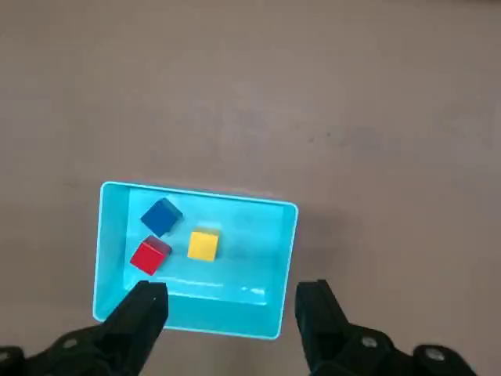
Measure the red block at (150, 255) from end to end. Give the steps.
Real size ≈ 6.1 cm
Edge pixels: (141, 269), (160, 240)
Size in pixels = sqrt((160 - 141)^2 + (269 - 240)^2) = 35 px
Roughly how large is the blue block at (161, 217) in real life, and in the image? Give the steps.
Real size ≈ 5.8 cm
Edge pixels: (150, 229), (173, 206)
Size in pixels = sqrt((173 - 150)^2 + (229 - 206)^2) = 33 px
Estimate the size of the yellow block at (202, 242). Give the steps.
Real size ≈ 5.5 cm
Edge pixels: (200, 259), (205, 229)
Size in pixels = sqrt((205 - 200)^2 + (259 - 229)^2) = 30 px
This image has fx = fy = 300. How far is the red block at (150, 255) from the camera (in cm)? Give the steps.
Distance from the camera = focal length * real size / size in pixels = 300 * 6.1 / 35 = 52.3 cm
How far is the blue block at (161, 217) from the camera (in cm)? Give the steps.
Distance from the camera = focal length * real size / size in pixels = 300 * 5.8 / 33 = 52.7 cm
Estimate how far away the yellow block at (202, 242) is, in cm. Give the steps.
Distance from the camera = focal length * real size / size in pixels = 300 * 5.5 / 30 = 55.0 cm
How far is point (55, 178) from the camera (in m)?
0.576
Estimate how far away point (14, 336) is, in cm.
61.4
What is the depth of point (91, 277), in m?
0.602
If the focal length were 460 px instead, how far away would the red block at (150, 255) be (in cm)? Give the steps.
Distance from the camera = focal length * real size / size in pixels = 460 * 6.1 / 35 = 80.2 cm
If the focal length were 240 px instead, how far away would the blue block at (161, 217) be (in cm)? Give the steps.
Distance from the camera = focal length * real size / size in pixels = 240 * 5.8 / 33 = 42.2 cm
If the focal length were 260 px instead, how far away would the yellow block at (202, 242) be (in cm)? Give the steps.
Distance from the camera = focal length * real size / size in pixels = 260 * 5.5 / 30 = 47.7 cm
